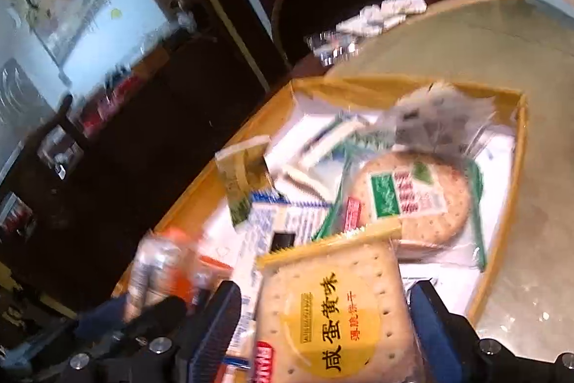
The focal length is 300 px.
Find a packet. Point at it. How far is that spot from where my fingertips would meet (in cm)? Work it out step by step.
Where the fingertips would meet: at (326, 292), depth ~ 12.9 cm
Packet: at (243, 172), depth ~ 22.8 cm
Ahead = object depth - fingertip depth = 22.8 - 12.9 = 9.9 cm
Right of the fingertips ~ -6.3 cm
Down from the fingertips ~ -6.5 cm
Total distance = sqrt(ahead**2 + right**2 + down**2) = sqrt(9.9**2 + (-6.3)**2 + (-6.5)**2) = 13.4 cm
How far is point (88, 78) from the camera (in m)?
0.804
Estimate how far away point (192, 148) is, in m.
1.040
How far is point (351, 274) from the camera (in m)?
0.124
